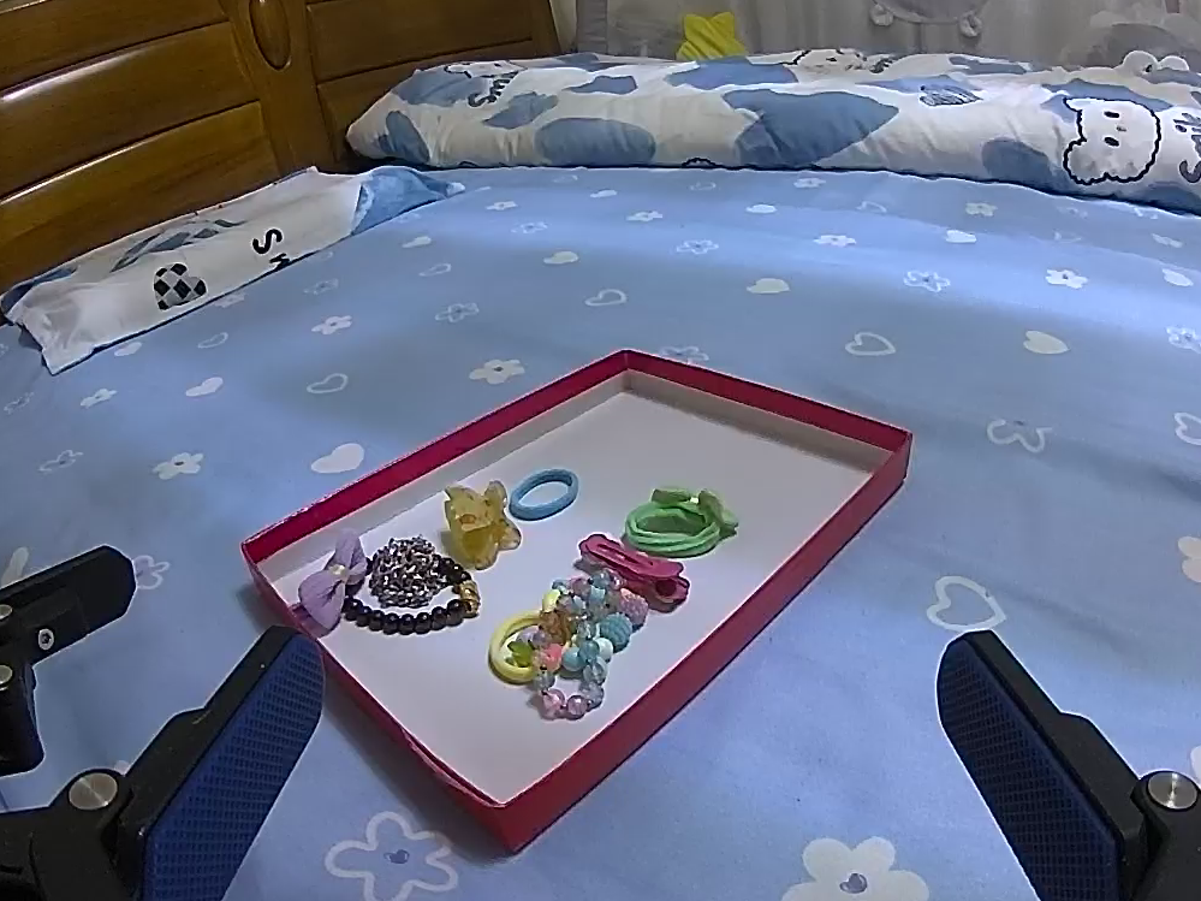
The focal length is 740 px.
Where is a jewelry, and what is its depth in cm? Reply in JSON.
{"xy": [679, 525], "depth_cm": 36.4}
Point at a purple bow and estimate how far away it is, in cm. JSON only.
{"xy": [319, 594], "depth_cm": 30.6}
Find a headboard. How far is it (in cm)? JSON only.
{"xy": [238, 106], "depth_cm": 119.8}
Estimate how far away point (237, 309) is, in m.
0.81
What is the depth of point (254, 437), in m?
0.50
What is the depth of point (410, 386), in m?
0.56
